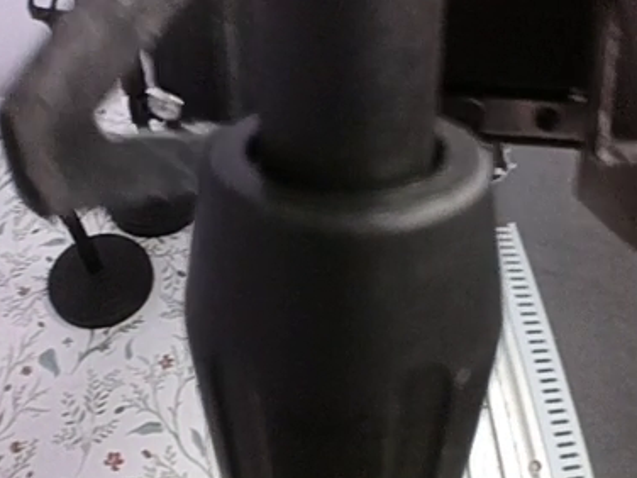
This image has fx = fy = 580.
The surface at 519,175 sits 69.5 cm from the camera.
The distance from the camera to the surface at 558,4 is 10.7 cm.
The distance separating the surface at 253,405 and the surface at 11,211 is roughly 67.9 cm.
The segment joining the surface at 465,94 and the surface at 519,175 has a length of 61.3 cm.
